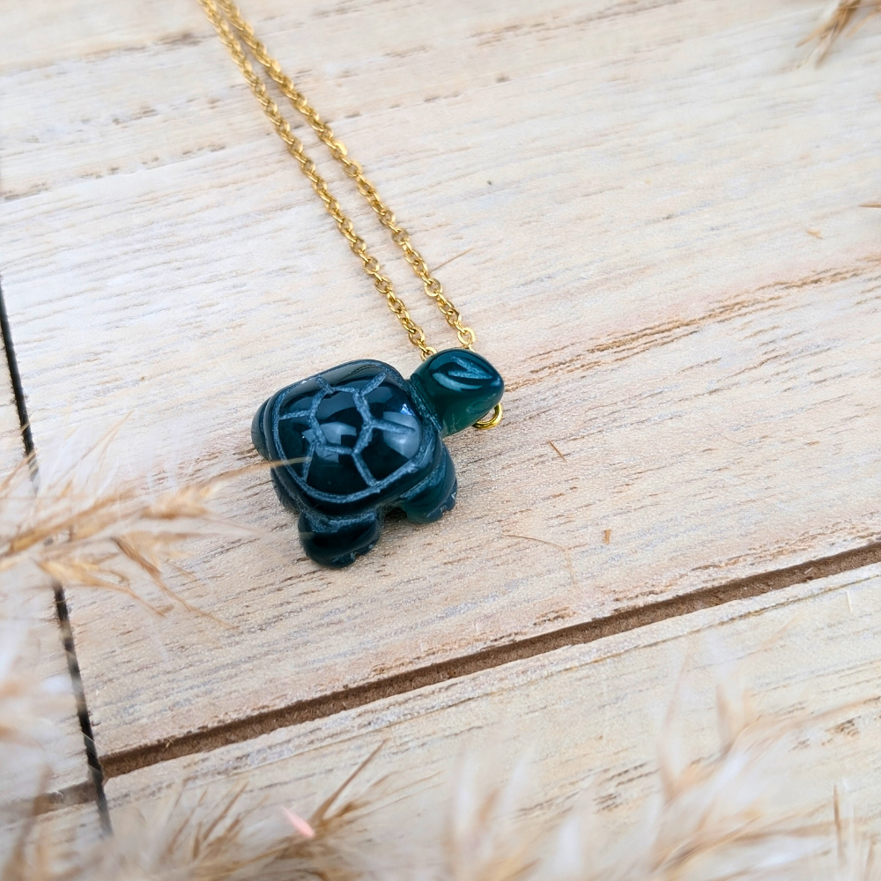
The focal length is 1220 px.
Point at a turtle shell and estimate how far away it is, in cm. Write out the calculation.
Position in the image: (350, 437)
Opposite edges: (263, 433), (440, 440)
Size in the image = sqrt((440 - 263)^2 + (440 - 433)^2) = 177 px
Physical size ≈ 1.2 cm
Depth = focal length * physical size / size in the image = 1220 * 1.2 / 177 = 8.3 cm
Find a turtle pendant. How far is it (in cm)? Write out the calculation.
Position in the image: (371, 446)
Opposite edges: (281, 502), (494, 368)
Size in the image = sqrt((494 - 281)^2 + (502 - 368)^2) = 252 px
Physical size ≈ 1.8 cm
Depth = focal length * physical size / size in the image = 1220 * 1.8 / 252 = 8.7 cm
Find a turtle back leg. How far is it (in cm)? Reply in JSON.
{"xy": [338, 536], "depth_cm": 8.4}
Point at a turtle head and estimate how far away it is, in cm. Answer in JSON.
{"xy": [458, 388], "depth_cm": 8.7}
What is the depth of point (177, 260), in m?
0.10
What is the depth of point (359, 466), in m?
0.09
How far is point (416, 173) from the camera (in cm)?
10.3
